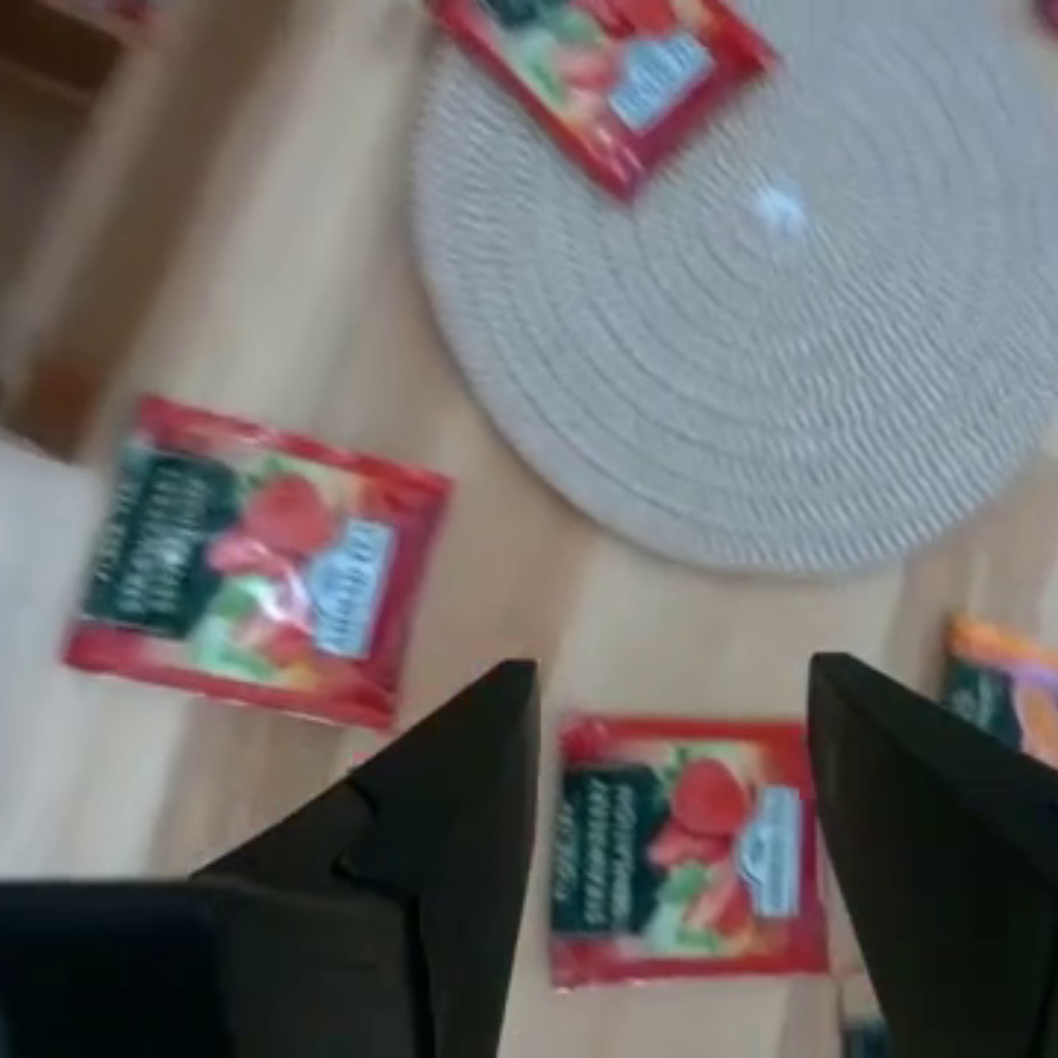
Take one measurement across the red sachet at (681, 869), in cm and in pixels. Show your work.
True size ≈ 6.5 cm
Edge pixels: (673, 719), (688, 978)
Size in pixels = √((688 − 673)² + (978 − 719)²) = 259 px
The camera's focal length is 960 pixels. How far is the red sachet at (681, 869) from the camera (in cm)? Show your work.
Depth = focal length × true size ÷ size in pixels = 960 × 6.5 ÷ 259 = 24.1 cm
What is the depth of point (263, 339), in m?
0.234
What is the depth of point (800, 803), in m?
0.252
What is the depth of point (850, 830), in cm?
9.1
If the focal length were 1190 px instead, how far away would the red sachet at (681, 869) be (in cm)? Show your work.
Depth = focal length × true size ÷ size in pixels = 1190 × 6.5 ÷ 259 = 29.9 cm
